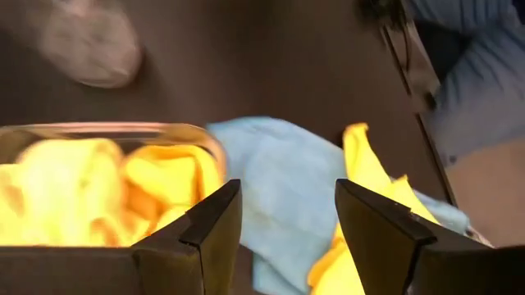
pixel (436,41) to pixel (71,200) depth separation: 21.5 inches
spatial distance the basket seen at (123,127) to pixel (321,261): 8.9 inches
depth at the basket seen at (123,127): 8.1 inches
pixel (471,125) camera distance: 23.6 inches
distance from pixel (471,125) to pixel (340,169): 19.4 inches
